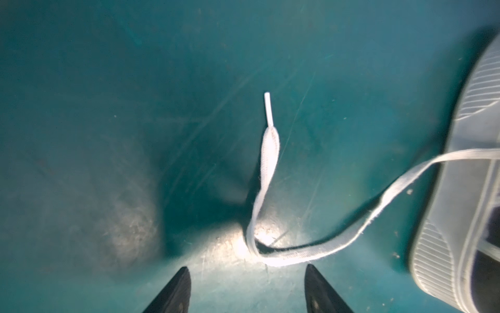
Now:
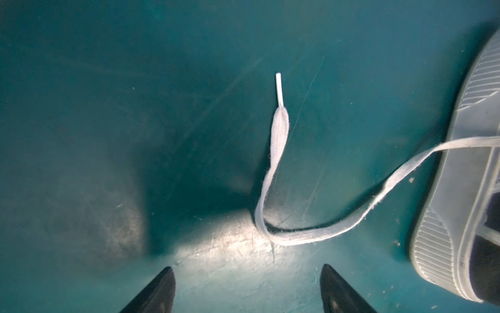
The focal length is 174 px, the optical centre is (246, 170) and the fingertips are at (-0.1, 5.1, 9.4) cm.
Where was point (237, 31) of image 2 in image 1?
[222, 52]
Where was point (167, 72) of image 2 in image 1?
[150, 98]
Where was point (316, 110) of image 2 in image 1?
[308, 127]
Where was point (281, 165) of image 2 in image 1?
[273, 185]
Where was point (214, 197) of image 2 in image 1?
[203, 220]
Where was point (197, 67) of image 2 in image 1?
[181, 91]
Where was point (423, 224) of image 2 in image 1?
[422, 237]
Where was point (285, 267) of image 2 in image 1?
[280, 286]
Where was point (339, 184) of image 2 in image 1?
[334, 200]
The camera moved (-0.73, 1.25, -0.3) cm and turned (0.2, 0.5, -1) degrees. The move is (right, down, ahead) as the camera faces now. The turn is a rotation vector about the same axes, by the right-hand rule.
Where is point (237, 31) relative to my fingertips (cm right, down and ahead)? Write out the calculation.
In image 1: (222, 52)
Lens distortion: small
Without the rotation = (222, 52) rotated by (-0.2, -0.5, 1) degrees = (223, 52)
Shift in y = 52 - 31 = 21 px
Pixels from centre = 52 - 170 = -118 px
Depth = (focal length * move down - pixels from centre * move ahead) / shift = (174 * 1.25 - (-118) * (-0.3)) / 21 = (217.5 - 35.4) / 21 = 182.1 / 21 = 8.7 cm
Right of the camera: about -0.5 cm
Down from the camera: about -6.5 cm
Offset = (right, down, depth) - fingertips = (-0.5, -6.5, 8.7) - (-0.1, 5.1, 9.4) = (-0.4, -11.6, -0.7) cm
Between the fingers? no
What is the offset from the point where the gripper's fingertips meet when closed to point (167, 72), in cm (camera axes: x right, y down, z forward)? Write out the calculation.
In image 1: (150, 98)
Lens distortion: small
Without the rotation = (150, 98) rotated by (-0.2, -0.5, 1) degrees = (149, 97)
Shift in y = 97 - 72 = 25 px
Pixels from centre = 97 - 170 = -73 px
Depth = (focal length * move down - pixels from centre * move ahead) / shift = (174 * 1.25 - (-73) * (-0.3)) / 25 = (217.5 - 21.9) / 25 = 195.6 / 25 = 7.8 cm
Right of the camera: about -3.6 cm
Down from the camera: about -4.1 cm
Offset = (right, down, depth) - fingertips = (-3.6, -4.1, 7.8) - (-0.1, 5.1, 9.4) = (-3.5, -9.2, -1.6) cm
Between the fingers? no
